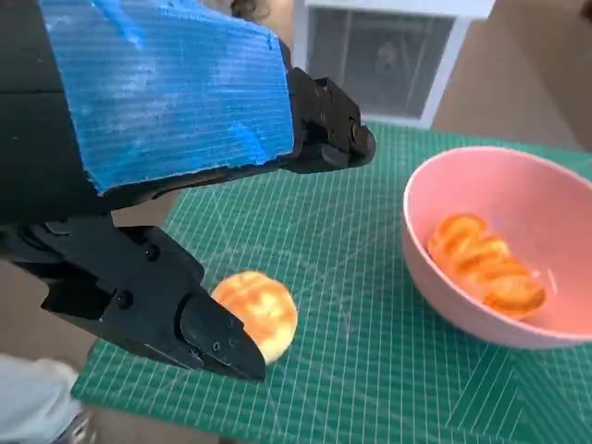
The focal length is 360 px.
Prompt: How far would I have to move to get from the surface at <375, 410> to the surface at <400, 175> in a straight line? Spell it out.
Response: twenty-eight centimetres

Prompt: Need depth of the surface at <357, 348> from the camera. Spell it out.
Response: thirty-two centimetres

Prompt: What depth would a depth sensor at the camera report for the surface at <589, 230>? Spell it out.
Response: thirty-three centimetres

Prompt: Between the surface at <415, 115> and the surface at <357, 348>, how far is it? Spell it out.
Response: one hundred twenty-seven centimetres

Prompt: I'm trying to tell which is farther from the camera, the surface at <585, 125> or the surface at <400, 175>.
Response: the surface at <585, 125>

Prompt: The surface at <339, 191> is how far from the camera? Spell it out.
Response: forty-four centimetres

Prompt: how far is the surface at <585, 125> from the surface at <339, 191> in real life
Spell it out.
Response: one hundred ninety-eight centimetres

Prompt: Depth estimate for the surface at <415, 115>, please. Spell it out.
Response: one hundred forty centimetres

